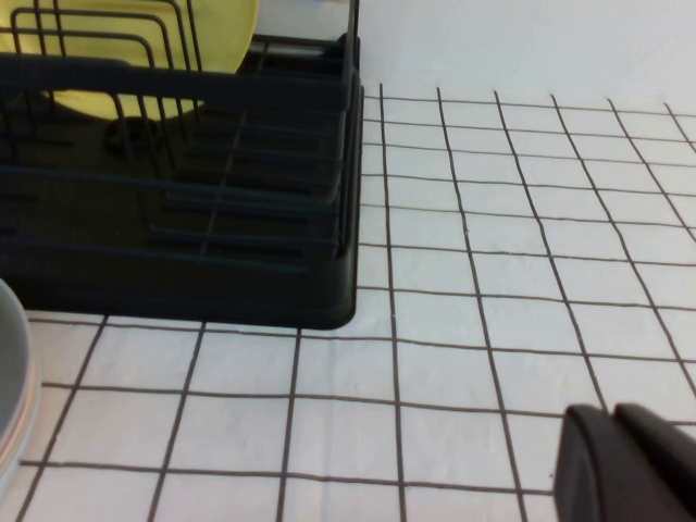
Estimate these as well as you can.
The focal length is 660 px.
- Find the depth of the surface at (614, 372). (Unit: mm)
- About 362 millimetres from the camera.
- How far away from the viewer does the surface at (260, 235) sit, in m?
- The camera is 0.389 metres from the surface at (260, 235).
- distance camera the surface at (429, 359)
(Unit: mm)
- The surface at (429, 359) sits about 356 millimetres away.
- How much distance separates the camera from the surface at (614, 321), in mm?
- The depth is 390 millimetres.
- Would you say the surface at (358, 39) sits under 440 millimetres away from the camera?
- No.
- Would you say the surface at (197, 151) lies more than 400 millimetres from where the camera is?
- Yes.
